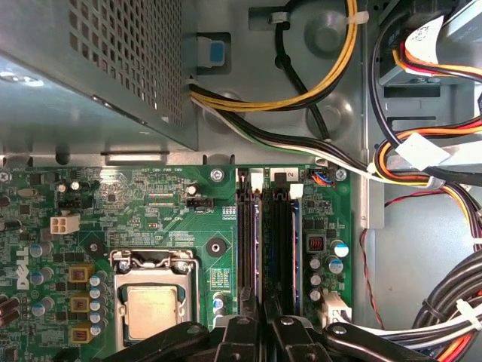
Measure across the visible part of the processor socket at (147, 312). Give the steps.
True span: about 3.1 cm
Edges: (126, 312), (177, 312)
Span in pixels = 177 - 126 = 51 px
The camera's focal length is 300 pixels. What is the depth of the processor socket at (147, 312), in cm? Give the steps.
Distance = focal length * true span / span in pixels = 300 * 3.1 / 51 = 18.2 cm
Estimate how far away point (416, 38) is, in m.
0.12
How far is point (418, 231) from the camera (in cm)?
18.8
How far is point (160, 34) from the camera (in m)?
0.11
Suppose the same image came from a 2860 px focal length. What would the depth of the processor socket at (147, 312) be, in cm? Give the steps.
Distance = focal length * true span / span in pixels = 2860 * 3.1 / 51 = 173.8 cm
